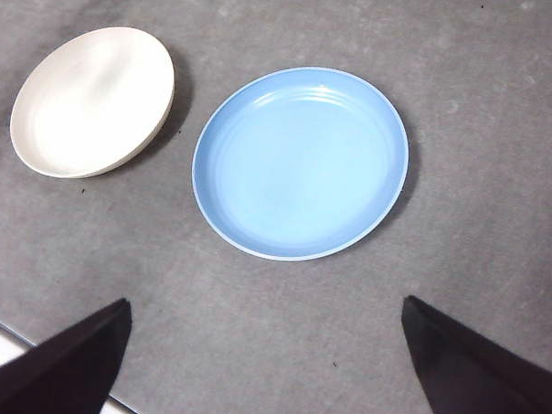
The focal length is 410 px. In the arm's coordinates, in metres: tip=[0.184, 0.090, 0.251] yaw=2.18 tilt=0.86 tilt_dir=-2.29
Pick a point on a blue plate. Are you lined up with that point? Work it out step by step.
Blue plate: pixel (301, 162)
Going straight down, the gripper lands at: (343, 376)
Error right in the image ≈ -0.025 m
Error up in the image ≈ 0.192 m
Image right, in the arm's axes = (cos(yaw), sin(yaw)) = (cos(2.18), sin(2.18)) = (-0.572, 0.820)
Image up, in the arm's axes = (-sin(yaw), cos(yaw)) = (-0.820, -0.572)
Move = error right × image right + error up × image up = -0.025 × (-0.572, 0.820) + 0.192 × (-0.820, -0.572) = (-0.143, -0.130) m
Goal = tip + move = (0.184, 0.090) + (-0.143, -0.130) = (0.041, -0.040) m
Length of the move = √((-0.143)² + (-0.130)²) = 0.193 m
Lined up (within 0.02 m)? 0.193 ≥ 0.02, so no
